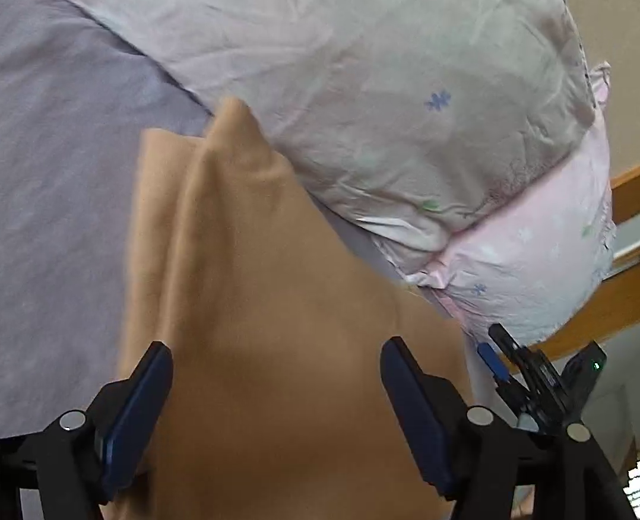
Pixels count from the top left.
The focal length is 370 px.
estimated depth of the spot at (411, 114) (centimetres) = 27.3
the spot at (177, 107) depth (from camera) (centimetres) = 21.0
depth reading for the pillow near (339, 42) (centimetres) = 21.5
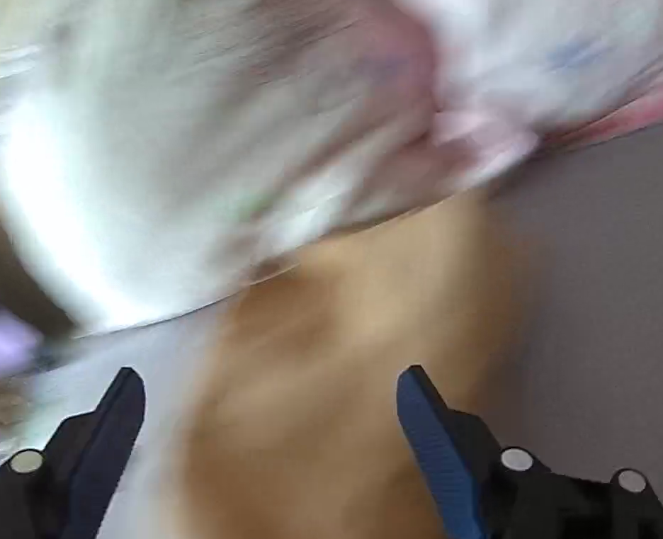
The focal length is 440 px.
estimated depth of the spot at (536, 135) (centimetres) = 25.0
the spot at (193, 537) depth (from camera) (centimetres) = 21.4
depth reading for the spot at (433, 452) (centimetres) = 10.0
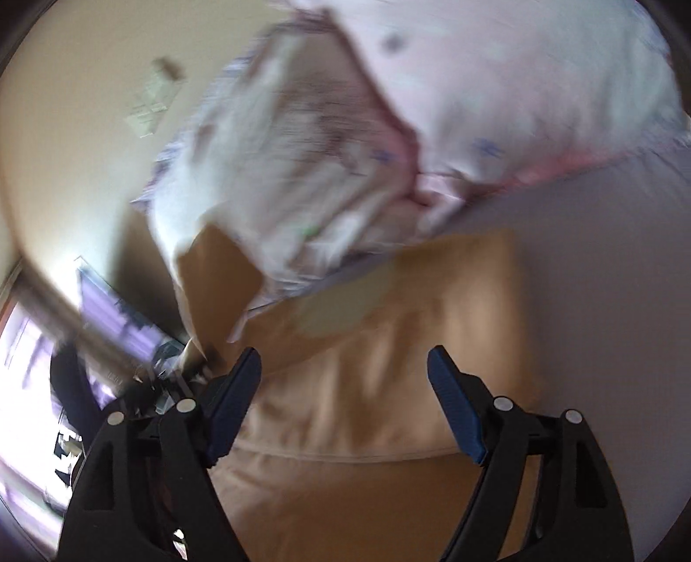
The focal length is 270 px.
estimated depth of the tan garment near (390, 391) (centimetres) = 20.7
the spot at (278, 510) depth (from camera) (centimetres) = 18.0
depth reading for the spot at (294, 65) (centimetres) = 23.2
